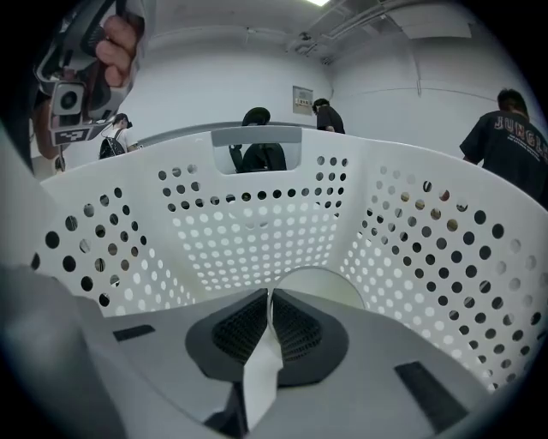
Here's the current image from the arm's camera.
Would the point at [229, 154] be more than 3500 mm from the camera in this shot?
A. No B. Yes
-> A
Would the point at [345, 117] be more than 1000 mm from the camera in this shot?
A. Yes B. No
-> A
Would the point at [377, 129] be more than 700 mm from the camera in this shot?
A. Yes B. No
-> A
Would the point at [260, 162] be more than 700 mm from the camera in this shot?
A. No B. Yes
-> B
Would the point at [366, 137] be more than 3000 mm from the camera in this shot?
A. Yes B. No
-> B
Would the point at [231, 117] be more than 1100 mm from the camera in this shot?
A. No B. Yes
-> B
